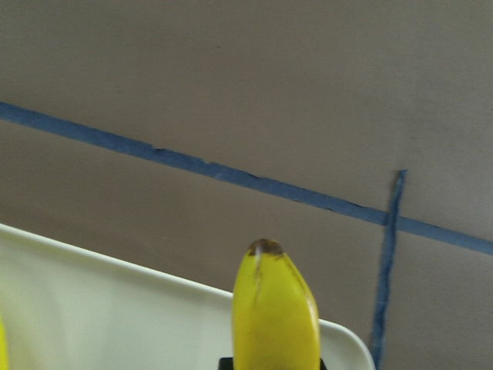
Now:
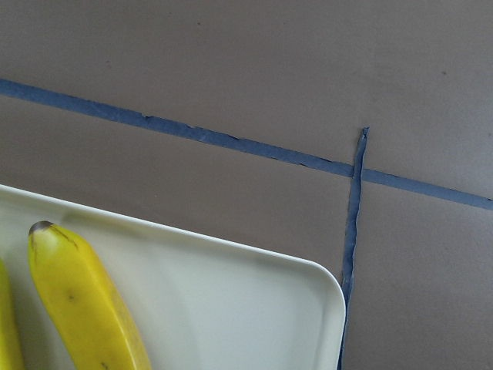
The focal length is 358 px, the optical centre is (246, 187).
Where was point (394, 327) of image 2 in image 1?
out of view
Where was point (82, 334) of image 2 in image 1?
out of view
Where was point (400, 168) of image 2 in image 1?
[442, 217]
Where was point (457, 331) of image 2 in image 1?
out of view
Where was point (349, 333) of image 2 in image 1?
out of view
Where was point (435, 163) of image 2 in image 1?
[482, 212]
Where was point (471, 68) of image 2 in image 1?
out of view
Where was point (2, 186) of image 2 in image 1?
out of view
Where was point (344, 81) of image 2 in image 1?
[380, 116]
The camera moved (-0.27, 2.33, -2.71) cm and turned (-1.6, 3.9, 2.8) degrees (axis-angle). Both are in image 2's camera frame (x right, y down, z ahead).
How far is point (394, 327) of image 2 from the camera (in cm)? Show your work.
Same point in image 1: out of view, so can't triangulate
Depth ≈ 27.6 cm
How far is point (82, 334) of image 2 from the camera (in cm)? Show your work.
Same point in image 1: out of view, so can't triangulate
Depth ≈ 18.4 cm
